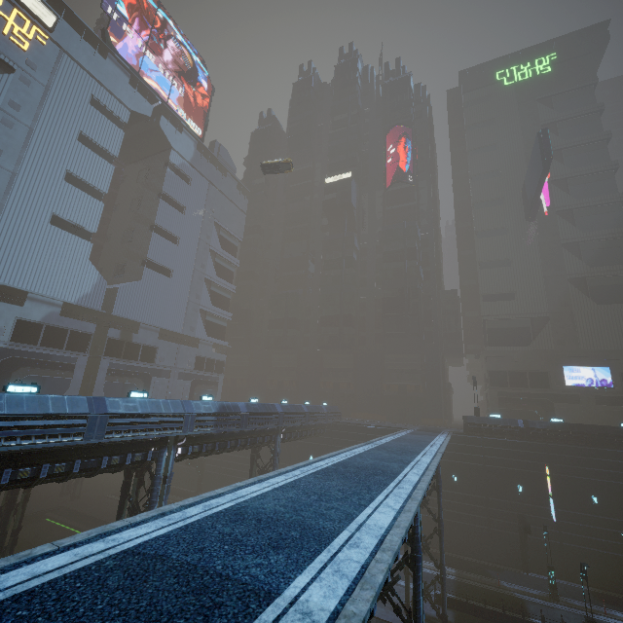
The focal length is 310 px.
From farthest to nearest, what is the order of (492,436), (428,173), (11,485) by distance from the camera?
(428,173), (492,436), (11,485)

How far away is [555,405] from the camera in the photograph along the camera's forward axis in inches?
1762

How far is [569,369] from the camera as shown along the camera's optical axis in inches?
1773

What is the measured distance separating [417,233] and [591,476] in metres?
41.3

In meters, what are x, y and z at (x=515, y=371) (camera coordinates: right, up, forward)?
(31.40, -9.22, 47.97)

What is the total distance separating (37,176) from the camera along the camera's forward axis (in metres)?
35.4

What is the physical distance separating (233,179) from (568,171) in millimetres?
62512

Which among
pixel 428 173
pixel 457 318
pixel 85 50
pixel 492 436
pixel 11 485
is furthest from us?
pixel 428 173

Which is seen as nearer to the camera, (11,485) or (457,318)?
(11,485)

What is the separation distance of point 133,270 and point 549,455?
5812 centimetres

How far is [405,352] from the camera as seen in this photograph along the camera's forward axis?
5541 centimetres

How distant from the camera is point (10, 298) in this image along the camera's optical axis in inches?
1372

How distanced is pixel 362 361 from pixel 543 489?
3131 centimetres

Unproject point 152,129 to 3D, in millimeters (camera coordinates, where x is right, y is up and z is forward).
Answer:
(-26521, 30252, 51906)

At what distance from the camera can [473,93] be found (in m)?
64.2

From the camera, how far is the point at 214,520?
6.50m

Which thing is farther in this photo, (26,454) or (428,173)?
(428,173)

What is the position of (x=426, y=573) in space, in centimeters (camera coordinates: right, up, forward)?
(1064, -2420, 2873)

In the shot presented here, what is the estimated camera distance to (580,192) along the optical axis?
51531 millimetres

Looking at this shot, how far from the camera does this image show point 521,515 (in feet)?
102

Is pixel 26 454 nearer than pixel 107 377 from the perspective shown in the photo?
Yes

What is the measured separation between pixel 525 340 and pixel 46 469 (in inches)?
2265

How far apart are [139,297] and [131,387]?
13.0 meters
